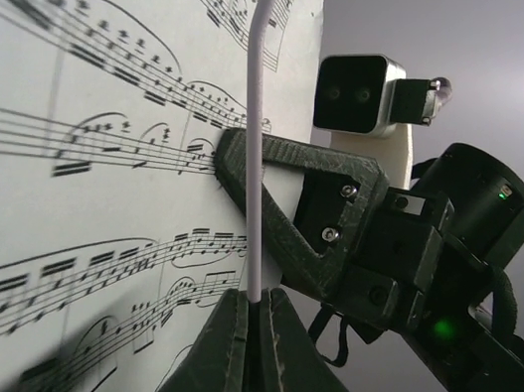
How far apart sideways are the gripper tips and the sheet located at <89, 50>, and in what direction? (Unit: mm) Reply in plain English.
The TCP must translate sideways to align with the sheet located at <89, 50>, by 35 mm to the left.
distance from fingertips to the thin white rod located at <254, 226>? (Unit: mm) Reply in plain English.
The distance from the fingertips to the thin white rod located at <254, 226> is 23 mm.
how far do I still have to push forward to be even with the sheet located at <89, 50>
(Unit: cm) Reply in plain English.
Measured along the approach axis, the fingertips are short of the sheet located at <89, 50> by 1.3 cm.
